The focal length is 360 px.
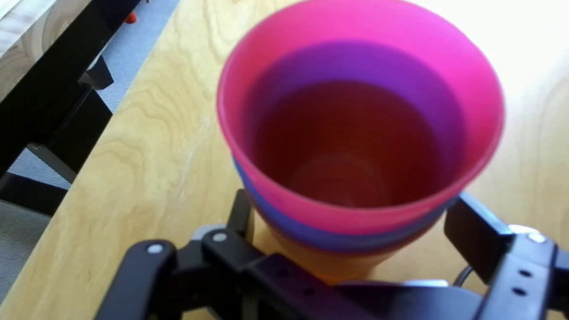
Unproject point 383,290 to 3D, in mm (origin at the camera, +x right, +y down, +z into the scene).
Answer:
(26, 35, 94)

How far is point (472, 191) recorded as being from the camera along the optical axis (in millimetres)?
209

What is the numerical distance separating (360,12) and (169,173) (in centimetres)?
15.5

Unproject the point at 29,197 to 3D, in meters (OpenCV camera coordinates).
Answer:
(-0.654, 0.098, 0.912)

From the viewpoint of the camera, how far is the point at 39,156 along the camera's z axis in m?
0.453

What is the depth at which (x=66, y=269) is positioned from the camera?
0.645ft

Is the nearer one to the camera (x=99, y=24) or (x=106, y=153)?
(x=106, y=153)

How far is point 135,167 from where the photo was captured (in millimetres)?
228

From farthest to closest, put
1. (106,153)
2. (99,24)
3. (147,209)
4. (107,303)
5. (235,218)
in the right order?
1. (99,24)
2. (106,153)
3. (147,209)
4. (235,218)
5. (107,303)

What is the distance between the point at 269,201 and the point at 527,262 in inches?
2.84

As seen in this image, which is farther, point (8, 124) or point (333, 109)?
point (8, 124)

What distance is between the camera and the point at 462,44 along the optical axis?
108 millimetres

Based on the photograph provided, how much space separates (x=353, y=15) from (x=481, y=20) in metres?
0.213

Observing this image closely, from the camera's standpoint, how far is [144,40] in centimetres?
134.3

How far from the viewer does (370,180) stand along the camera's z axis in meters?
0.181

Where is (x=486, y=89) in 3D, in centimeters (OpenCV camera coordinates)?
(5.7, -2.0, 10.2)

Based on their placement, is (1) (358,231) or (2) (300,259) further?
(2) (300,259)

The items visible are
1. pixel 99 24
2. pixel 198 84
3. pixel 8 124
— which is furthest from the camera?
pixel 99 24

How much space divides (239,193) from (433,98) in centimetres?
8.3

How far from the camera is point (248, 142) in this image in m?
0.123

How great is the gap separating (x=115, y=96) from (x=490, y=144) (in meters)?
1.304

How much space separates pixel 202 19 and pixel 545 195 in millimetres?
272

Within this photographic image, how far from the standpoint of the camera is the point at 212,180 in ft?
0.723
